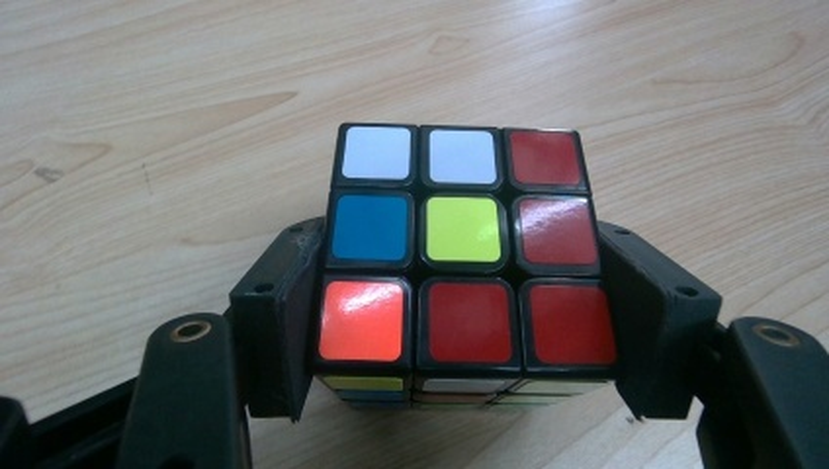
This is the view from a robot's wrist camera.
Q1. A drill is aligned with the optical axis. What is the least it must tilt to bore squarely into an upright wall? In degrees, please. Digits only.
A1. 62

